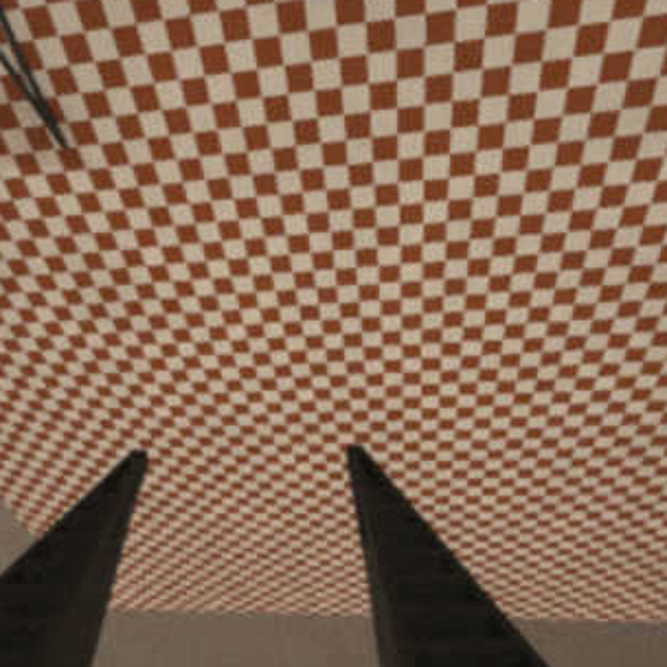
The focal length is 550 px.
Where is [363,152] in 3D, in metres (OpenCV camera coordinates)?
(0.016, -0.101, 0.306)

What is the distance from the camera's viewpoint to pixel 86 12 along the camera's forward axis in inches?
10.27

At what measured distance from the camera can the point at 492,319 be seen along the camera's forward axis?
0.382 meters

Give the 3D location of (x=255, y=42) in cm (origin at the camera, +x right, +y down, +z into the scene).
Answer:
(-3.9, -14.5, 27.0)

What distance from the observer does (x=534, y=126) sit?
0.297 metres

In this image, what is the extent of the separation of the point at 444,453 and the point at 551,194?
0.244 meters

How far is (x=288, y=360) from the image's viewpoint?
413mm

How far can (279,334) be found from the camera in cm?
39.6

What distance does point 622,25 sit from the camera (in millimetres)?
266

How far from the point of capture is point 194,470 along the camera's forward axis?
1.678 ft

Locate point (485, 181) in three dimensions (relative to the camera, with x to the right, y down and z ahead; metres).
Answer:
(0.085, -0.086, 0.317)

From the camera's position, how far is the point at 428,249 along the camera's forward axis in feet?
1.137

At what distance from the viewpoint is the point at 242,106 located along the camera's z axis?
0.290 m
